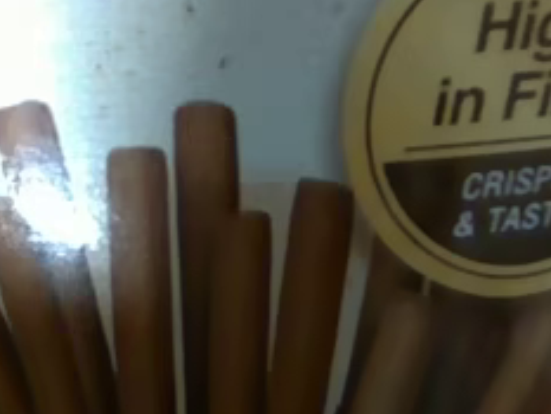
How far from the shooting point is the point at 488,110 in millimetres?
50

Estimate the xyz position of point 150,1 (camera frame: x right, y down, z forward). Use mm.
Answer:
(-8, -12, 46)

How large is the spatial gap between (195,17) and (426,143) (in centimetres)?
1.7

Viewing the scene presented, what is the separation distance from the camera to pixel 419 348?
5.6cm

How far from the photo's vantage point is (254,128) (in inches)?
1.94

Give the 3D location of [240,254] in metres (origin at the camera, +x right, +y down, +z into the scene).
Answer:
(-0.003, 0.003, 0.052)

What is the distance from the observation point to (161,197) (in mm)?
51

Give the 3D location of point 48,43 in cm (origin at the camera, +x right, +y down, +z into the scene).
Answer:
(-1.4, -1.0, 4.6)

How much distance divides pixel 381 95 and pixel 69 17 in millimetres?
20

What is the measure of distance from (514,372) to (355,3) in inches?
1.16

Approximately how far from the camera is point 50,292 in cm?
5.3

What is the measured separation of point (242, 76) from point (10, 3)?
0.048 feet

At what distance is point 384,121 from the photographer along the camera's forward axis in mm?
50

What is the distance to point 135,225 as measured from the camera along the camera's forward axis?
0.051 m

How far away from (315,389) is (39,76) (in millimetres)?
30

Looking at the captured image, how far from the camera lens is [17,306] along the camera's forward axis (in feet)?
0.173

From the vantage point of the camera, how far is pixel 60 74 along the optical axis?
47 mm
